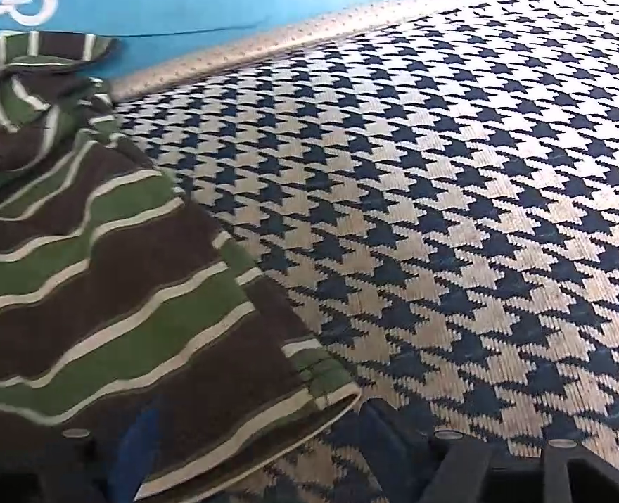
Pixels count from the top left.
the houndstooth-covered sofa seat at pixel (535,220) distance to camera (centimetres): 22
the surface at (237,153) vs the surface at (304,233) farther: surface at (237,153)
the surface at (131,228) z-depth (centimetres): 26
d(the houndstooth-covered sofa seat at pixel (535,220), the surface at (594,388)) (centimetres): 9
